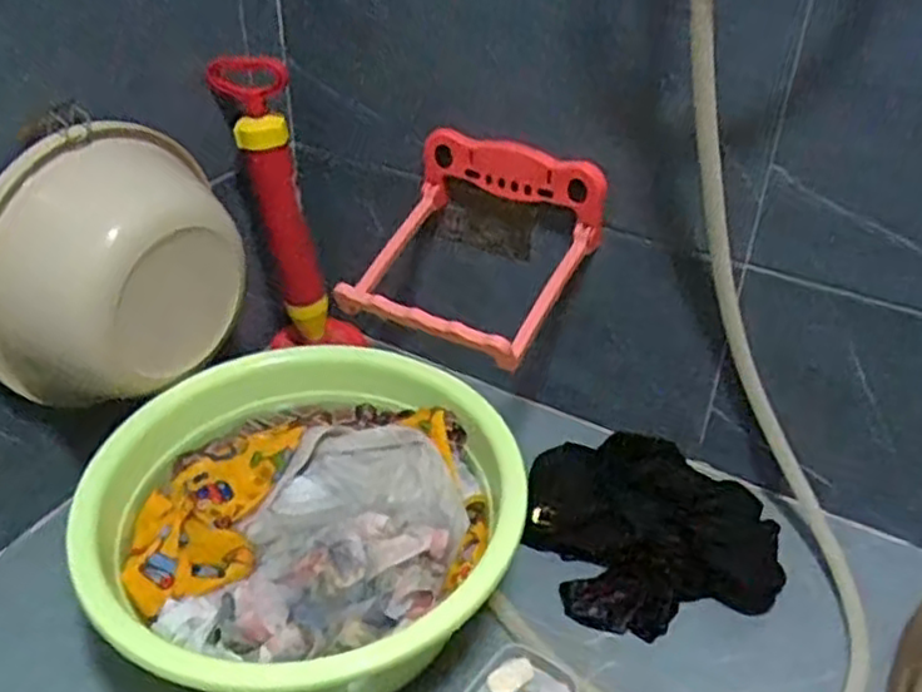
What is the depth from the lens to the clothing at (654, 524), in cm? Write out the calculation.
Edge pixels: (523, 532), (780, 532)
Real span parallel to the image plane ≈ 27.8 cm
Apparent span = 780 − 523 = 257 px
Focal length ≈ 830 px
Depth = focal length × real span ÷ apparent span = 830 × 27.8 ÷ 257 = 89.8 cm
